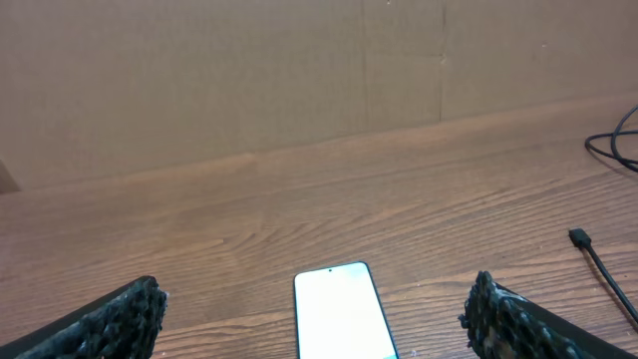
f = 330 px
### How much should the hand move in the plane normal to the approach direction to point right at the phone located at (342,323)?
Shift 19 millimeters to the right and 154 millimeters down.

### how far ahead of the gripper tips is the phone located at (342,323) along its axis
119 millimeters ahead.

